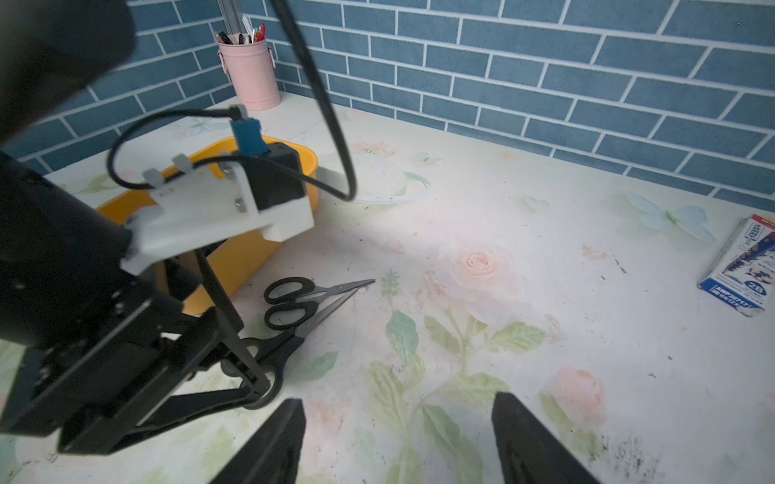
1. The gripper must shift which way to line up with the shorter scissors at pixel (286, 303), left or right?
left
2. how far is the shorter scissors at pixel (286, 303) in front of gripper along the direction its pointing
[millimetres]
169
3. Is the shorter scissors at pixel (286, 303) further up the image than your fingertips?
yes
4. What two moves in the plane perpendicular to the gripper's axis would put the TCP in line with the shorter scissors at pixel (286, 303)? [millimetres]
left by 112, down by 85
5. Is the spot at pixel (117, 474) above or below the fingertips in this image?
below
